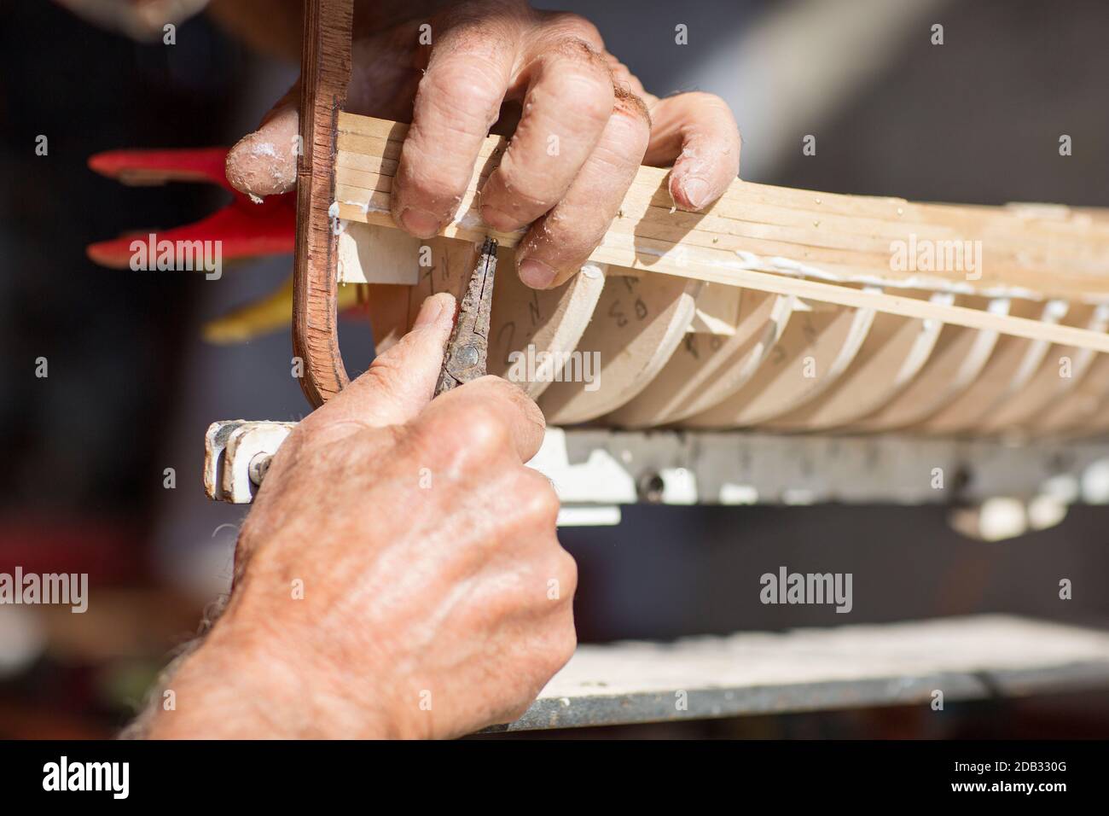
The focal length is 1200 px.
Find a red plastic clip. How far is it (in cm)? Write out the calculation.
Position in the image: (220, 225)
Edges: (89, 166), (295, 230)
Apparent size = √((295 - 89)² + (230 - 166)²) = 216 px
Real size ≈ 6.3 cm
Depth = focal length × real size / apparent size = 1200 × 6.3 / 216 = 35.0 cm
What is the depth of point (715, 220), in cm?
31.9
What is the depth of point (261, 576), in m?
0.263
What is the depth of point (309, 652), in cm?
25.5
